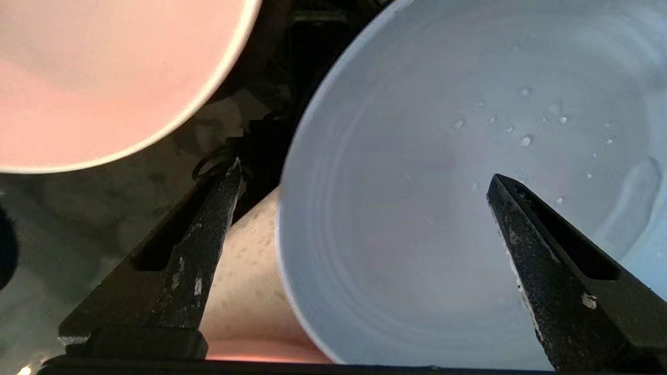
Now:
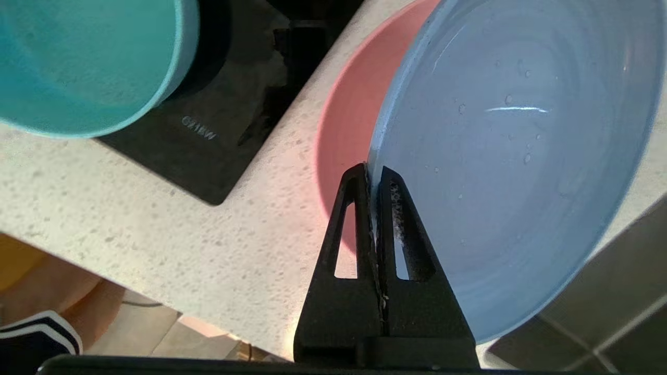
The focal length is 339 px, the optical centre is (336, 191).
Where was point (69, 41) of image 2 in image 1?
out of view
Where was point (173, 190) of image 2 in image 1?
out of view
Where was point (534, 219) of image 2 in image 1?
out of view
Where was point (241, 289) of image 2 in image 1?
out of view
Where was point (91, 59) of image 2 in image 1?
out of view
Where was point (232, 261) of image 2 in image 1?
out of view
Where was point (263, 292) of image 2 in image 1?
out of view
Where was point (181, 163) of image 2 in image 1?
out of view
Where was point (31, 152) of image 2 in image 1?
out of view
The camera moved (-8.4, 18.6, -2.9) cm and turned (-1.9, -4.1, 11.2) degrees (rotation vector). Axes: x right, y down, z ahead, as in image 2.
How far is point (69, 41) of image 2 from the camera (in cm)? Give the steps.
Match in image 1: out of view, so can't triangulate
Estimated depth: about 18.2 cm
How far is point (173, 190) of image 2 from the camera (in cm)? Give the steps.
Match in image 1: out of view, so can't triangulate
Estimated depth: about 23.7 cm
